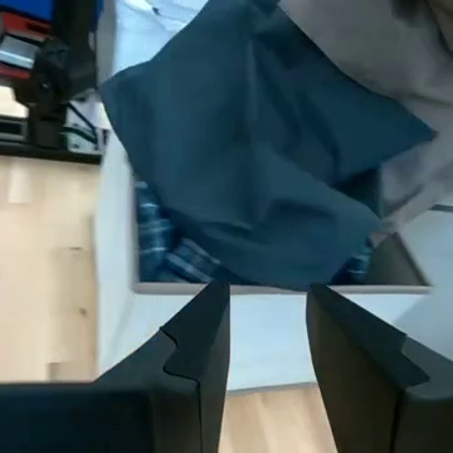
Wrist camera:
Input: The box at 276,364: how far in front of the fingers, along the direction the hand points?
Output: 25.3 cm
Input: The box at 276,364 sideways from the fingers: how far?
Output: Right 3.5 cm
